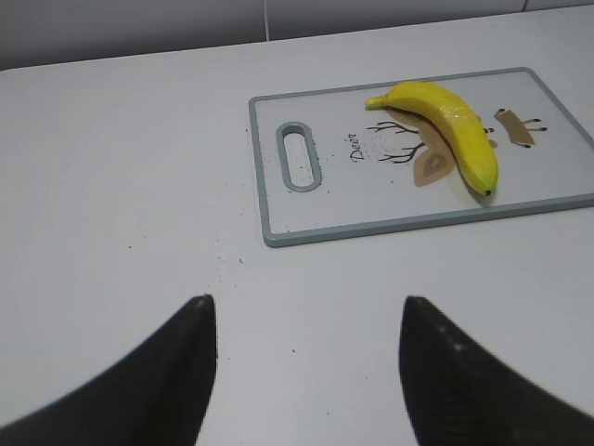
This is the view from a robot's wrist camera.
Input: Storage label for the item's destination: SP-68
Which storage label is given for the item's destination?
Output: SP-68
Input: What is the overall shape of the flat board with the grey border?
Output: Rectangular
Input: Give me the range from the camera to the board near (269, 185). I need it in mm. Just the number.
Output: 471
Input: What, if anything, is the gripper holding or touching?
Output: The gripper does not appear to be holding or touching anything.
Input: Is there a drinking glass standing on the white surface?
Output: No, there is no drinking glass on the white surface.
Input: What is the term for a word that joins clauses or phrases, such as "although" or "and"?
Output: Such a word is called a conjunction.
